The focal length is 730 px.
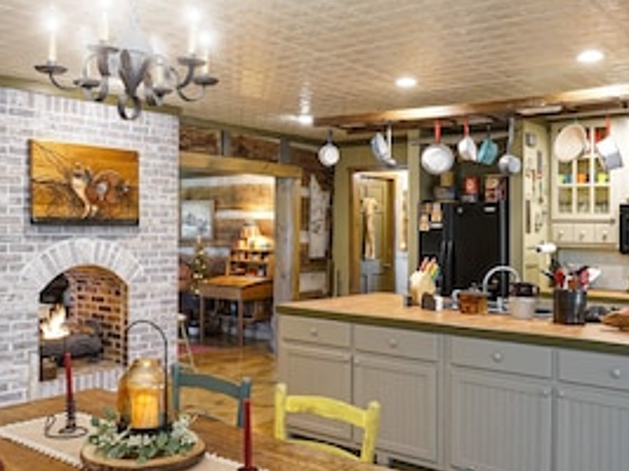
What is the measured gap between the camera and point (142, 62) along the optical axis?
2325 mm

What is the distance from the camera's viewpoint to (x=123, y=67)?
7.56ft

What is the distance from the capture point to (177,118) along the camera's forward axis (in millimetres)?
5812

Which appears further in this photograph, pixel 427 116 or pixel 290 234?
pixel 290 234

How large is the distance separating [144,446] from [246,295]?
605 centimetres

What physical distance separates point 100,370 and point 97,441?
3292mm

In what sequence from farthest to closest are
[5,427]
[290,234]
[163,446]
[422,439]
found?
[290,234]
[422,439]
[5,427]
[163,446]

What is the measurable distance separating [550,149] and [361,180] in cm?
244

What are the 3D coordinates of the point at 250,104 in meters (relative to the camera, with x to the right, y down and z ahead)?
(-0.50, -1.03, 5.72)

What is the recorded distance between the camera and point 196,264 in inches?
356

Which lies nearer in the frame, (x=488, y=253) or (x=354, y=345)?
(x=354, y=345)

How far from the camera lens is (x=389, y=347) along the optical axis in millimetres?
4168

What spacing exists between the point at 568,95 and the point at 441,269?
8.51 ft

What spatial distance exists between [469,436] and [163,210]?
2.95 meters

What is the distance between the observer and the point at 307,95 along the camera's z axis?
17.5 feet

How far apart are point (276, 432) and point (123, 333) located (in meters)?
3.14

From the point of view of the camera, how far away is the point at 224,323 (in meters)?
9.00

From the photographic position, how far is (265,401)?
561 cm

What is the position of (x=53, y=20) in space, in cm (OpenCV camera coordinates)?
(-82, -67, 227)

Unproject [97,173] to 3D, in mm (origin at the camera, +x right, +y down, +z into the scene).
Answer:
(-1526, -443, 5157)

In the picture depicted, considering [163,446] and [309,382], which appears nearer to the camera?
[163,446]

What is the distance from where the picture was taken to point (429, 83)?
4.92m

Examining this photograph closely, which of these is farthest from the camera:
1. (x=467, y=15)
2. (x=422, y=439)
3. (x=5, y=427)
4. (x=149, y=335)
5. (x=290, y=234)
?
(x=290, y=234)
